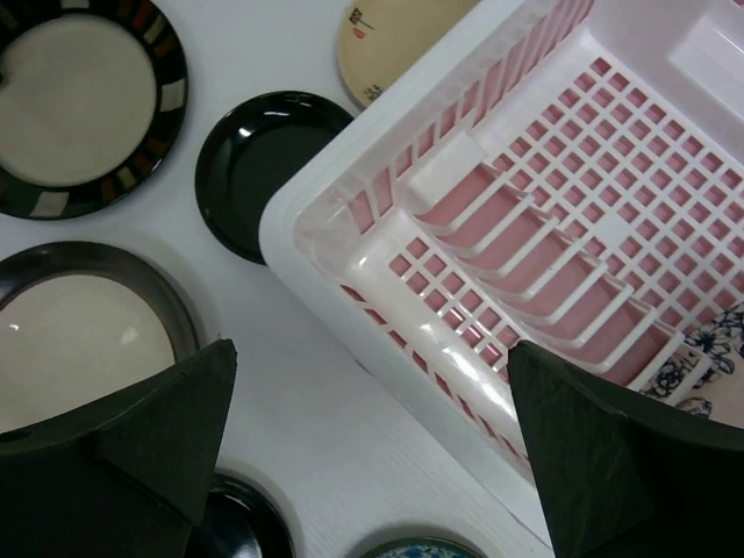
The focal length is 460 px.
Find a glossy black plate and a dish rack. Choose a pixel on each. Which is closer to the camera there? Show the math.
Glossy black plate: at (257, 148), depth ≈ 39.1 cm
Dish rack: at (509, 237), depth ≈ 32.6 cm
Compare the depths: 32.6 < 39.1
Closer: dish rack
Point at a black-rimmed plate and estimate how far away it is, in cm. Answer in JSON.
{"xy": [94, 86], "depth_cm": 41.1}
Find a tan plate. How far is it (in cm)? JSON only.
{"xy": [386, 35], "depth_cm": 40.2}
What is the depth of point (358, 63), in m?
0.398
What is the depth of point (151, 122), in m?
0.393
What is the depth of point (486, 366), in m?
0.357
